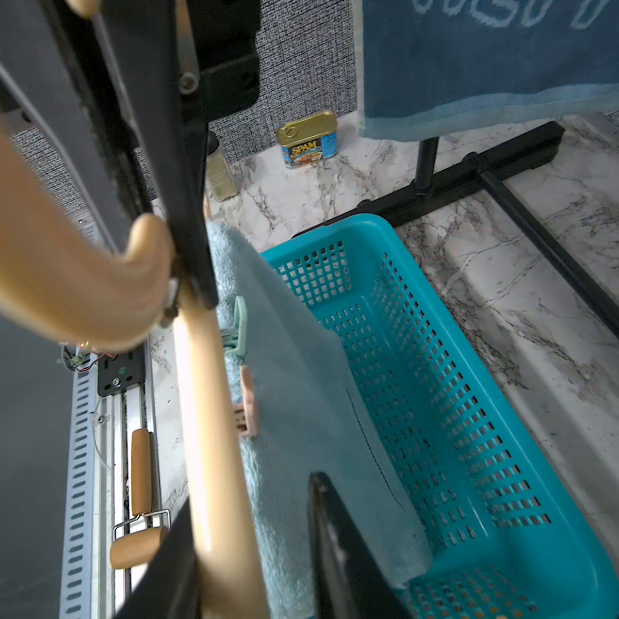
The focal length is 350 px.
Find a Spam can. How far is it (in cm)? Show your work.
Pixel: (308, 138)
Edges: (281, 148), (335, 131)
Size in the image = sqrt((335 - 281)^2 + (148 - 131)^2) = 57 px
Physical size: about 9.2 cm
Depth = focal length * physical size / size in the image = 350 * 9.2 / 57 = 56.5 cm
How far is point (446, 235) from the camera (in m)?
0.475
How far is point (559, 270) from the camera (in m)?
0.398
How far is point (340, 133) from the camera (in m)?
0.627
